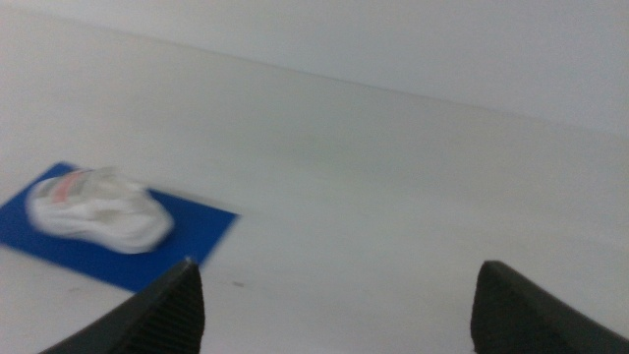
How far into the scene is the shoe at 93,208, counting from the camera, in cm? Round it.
34 centimeters
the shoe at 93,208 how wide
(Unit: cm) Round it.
6 centimeters
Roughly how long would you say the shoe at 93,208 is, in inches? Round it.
5 inches
